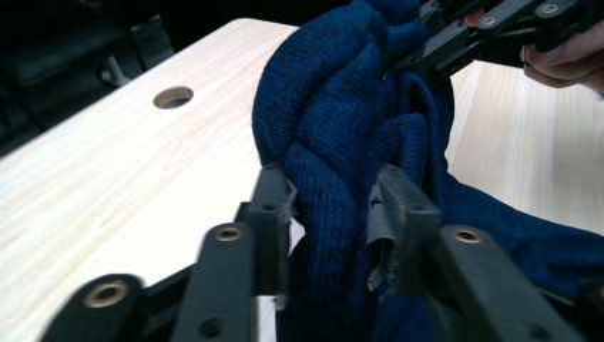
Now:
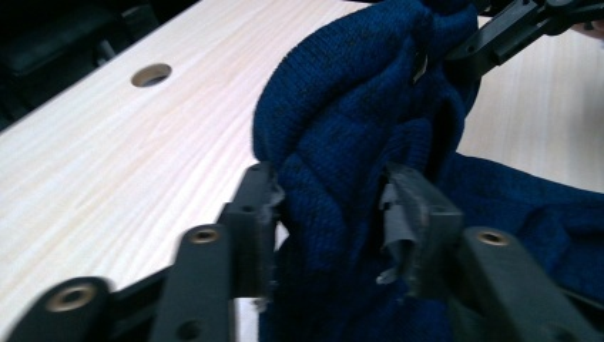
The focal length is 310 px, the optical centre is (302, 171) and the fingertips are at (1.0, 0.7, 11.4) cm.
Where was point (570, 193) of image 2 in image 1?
[548, 227]
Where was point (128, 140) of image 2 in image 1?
[152, 160]
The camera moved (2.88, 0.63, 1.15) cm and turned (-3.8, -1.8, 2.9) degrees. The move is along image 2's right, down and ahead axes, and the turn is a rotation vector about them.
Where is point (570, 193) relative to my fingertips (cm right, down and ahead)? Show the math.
Match in image 1: (548, 227)
Lens distortion: small
With the camera's turn undone = (548, 227) rotated by (3.8, 1.8, -2.9) degrees = (564, 194)
Disparity in x = 564 − 570 = -6 px, too small to triangulate
Estimated depth ≈ 20.9 cm
Right of the camera ≈ 18.3 cm
Down from the camera ≈ 1.5 cm
Offset = (right, down, depth) − fingertips = (18.3, 1.5, 20.9) − (1.0, 0.7, 11.4) = (17.3, 0.8, 9.5) cm
Between the fingers? no
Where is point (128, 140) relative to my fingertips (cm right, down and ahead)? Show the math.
Match in image 1: (152, 160)
Lens distortion: small
With the camera's turn undone = (152, 160) rotated by (3.8, 1.8, -2.9) degrees = (162, 147)
Disparity in x = 162 − 128 = 34 px
Pixels from centre = 162 − 302 = -140 px
Depth = (focal length × move right − pixels from centre × move ahead) / disparity = (310 × 2.88 − (-140) × 1.15) / 34 = (892.8 − (-161)) / 34 = 1053.8 / 34 = 31.0 cm
Right of the camera = (x − centre x) × depth / focal length = (128 − 302) × 31.0 / 310 = -17.4 cm
Down from the camera = (y − centre y) × depth / focal length = (140 − 171) × 31.0 / 310 = -3.1 cm
Offset = (right, down, depth) − fingertips = (-17.4, -3.1, 31.0) − (1.0, 0.7, 11.4) = (-18.4, -3.8, 19.6) cm
Between the fingers? no
